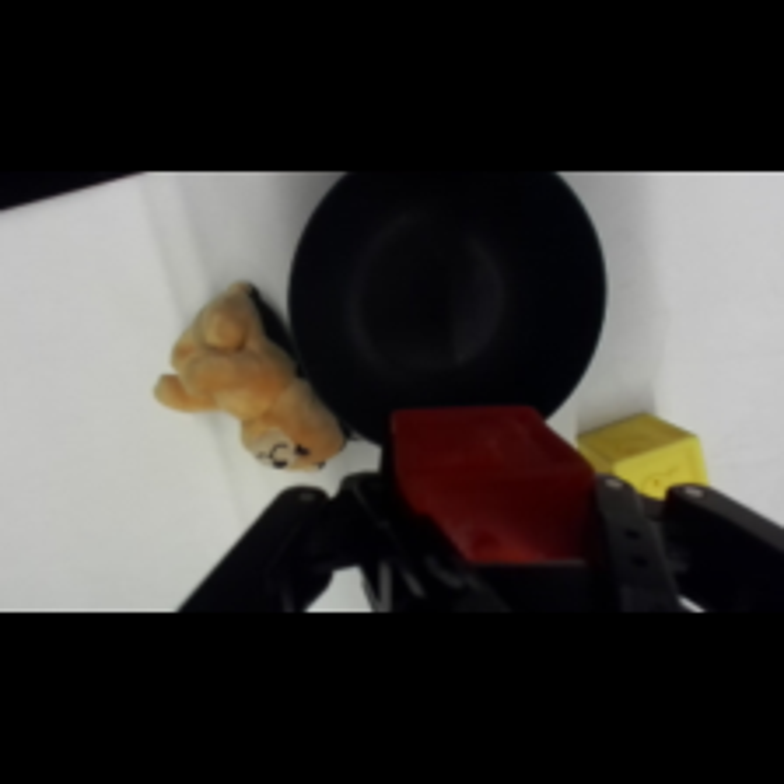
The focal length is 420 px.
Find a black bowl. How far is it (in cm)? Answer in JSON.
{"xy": [411, 288], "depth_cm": 28.9}
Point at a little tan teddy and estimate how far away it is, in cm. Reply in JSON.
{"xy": [225, 362], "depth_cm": 22.8}
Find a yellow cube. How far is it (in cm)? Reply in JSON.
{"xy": [656, 456], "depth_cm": 26.8}
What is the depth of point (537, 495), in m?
0.113
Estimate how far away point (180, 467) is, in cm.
31.8
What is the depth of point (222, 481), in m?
0.321
